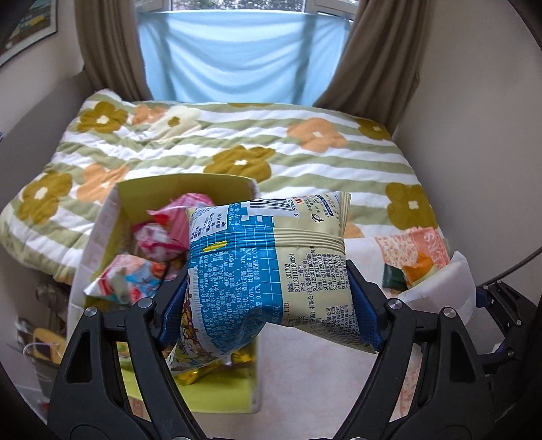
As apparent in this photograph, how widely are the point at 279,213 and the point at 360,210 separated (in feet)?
2.463

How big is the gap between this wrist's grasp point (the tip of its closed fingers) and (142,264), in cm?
23.8

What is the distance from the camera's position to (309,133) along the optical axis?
1.031 meters

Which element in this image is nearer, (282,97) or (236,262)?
(236,262)

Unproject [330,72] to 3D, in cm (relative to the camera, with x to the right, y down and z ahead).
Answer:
(42.1, -94.7, 118.5)

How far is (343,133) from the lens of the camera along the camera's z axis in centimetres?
108.0

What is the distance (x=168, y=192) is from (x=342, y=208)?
32.9 cm

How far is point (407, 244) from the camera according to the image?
453 millimetres

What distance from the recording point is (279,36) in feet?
3.329

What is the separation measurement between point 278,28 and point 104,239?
1448mm

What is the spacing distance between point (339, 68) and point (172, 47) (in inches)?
45.06

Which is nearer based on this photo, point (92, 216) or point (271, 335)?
point (271, 335)

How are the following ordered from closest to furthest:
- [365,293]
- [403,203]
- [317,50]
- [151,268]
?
1. [365,293]
2. [151,268]
3. [403,203]
4. [317,50]

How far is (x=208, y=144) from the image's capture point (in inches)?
36.38

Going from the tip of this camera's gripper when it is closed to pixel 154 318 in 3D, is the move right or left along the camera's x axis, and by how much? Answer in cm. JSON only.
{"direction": "left", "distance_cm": 4.5}

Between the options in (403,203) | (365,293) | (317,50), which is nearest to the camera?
(365,293)

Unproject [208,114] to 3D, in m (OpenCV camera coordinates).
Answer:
(-0.343, -0.518, 1.042)

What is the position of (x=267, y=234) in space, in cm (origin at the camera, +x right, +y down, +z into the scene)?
(-0.1, 1.1, 8.9)

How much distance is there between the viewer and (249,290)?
0.076 metres

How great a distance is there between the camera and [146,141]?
2.968 feet

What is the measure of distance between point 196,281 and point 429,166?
1.353 meters

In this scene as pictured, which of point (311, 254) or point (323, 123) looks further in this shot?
point (323, 123)

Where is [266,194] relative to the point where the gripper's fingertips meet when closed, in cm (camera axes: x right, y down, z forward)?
(-1.4, -8.6, 62.7)

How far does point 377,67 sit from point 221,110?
3.491ft

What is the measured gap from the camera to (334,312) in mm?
78

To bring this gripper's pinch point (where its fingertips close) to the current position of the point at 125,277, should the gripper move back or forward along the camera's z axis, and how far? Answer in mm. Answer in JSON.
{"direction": "forward", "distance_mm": 106}

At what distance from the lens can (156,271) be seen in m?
0.276
